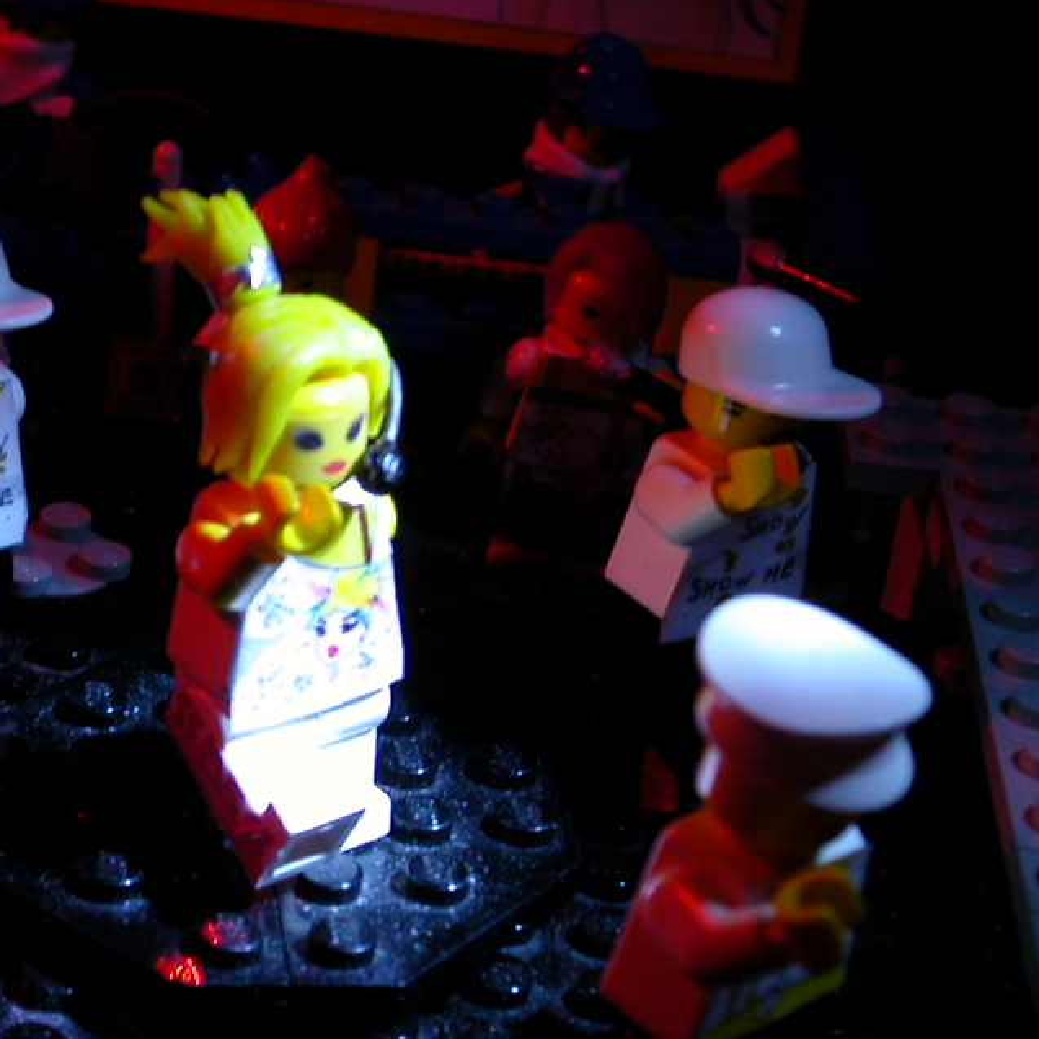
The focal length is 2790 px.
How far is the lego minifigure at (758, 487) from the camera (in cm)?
23.0
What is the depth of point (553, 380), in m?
0.258
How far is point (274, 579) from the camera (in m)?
0.192
